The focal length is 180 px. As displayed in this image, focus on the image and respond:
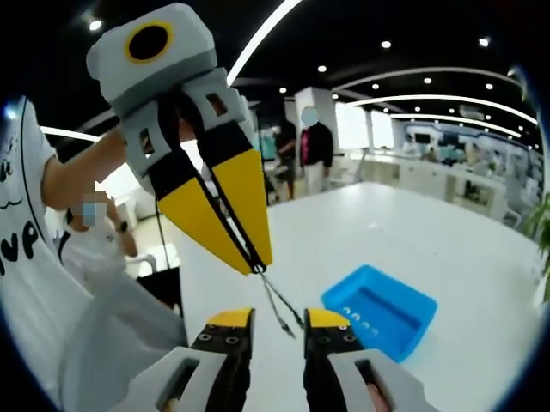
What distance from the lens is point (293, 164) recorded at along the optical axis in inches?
92.94

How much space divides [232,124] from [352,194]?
3.050 ft

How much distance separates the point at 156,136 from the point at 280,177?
2322mm

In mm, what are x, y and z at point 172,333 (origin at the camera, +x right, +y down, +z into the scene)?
(-201, 220, 255)

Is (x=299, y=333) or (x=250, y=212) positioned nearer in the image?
(x=250, y=212)

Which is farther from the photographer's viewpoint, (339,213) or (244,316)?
(339,213)

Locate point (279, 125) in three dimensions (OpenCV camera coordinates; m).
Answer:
(0.025, -0.950, 1.676)

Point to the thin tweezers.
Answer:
(267, 287)

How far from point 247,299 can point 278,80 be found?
3922 millimetres

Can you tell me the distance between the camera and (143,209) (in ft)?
10.50

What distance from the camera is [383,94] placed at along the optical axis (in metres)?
3.31

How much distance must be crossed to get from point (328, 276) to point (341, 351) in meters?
0.34

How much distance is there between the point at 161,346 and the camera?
0.23 metres

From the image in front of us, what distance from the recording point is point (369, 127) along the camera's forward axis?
4456 mm

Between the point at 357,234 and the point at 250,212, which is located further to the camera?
the point at 357,234

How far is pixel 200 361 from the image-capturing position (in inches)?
1.85

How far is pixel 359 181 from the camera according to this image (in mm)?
1721

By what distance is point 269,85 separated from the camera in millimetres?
3058
